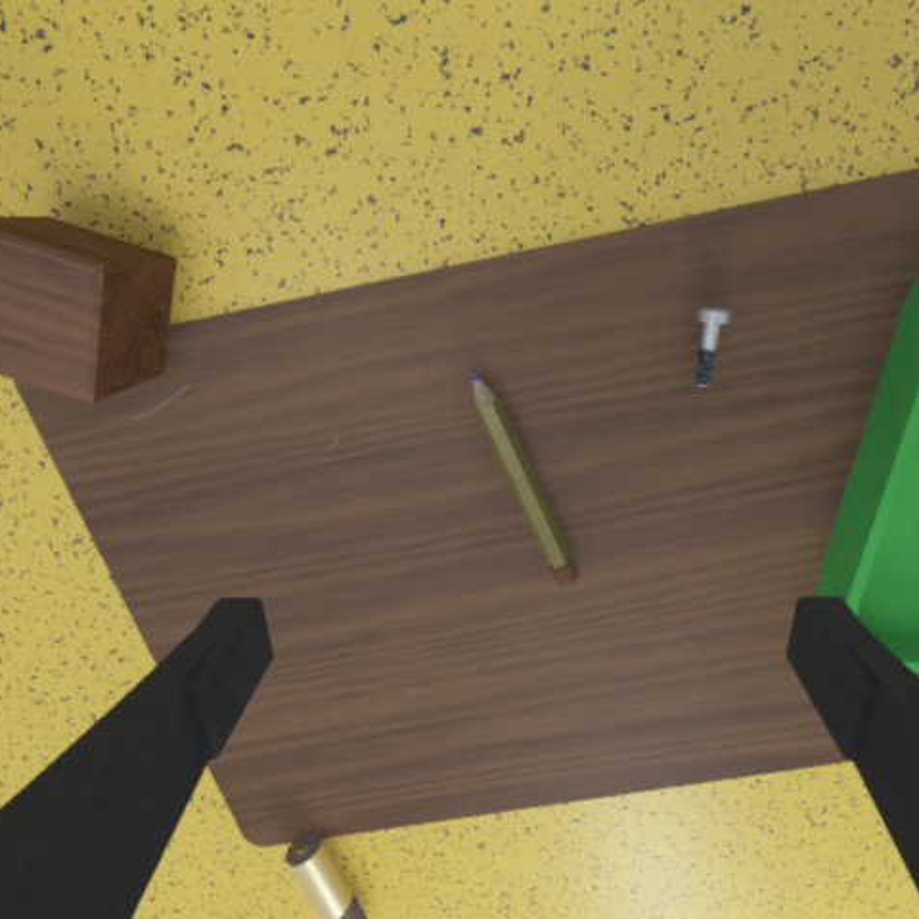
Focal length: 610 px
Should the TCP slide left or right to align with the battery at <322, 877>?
left

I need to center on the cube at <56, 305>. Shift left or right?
left

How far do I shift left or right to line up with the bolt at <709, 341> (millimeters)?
right: 63

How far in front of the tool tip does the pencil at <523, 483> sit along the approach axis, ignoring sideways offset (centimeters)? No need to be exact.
12

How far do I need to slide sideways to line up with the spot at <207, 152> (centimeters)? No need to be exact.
left: 11

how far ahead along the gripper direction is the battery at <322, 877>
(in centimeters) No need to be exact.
10

